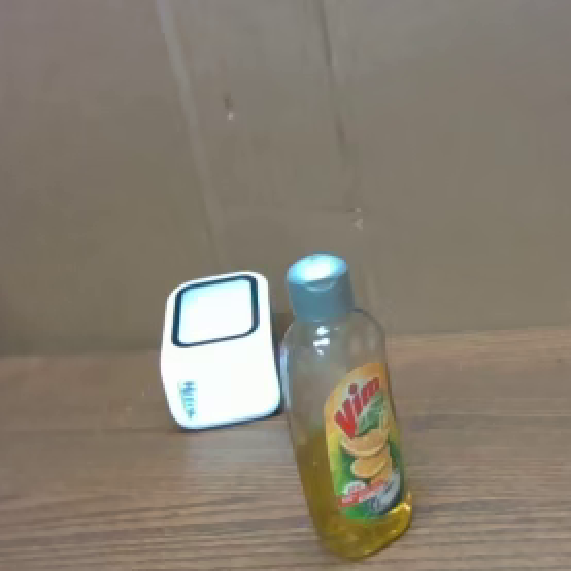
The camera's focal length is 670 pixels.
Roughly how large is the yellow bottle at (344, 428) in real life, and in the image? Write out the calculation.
Real size ~ 16.5 cm
Edges: (315, 257), (366, 555)
Size in the image = sqrt((366 - 315)**2 + (555 - 257)**2) = 302 px
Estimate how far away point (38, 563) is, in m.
0.412
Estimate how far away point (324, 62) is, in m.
0.551
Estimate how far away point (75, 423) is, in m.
0.581
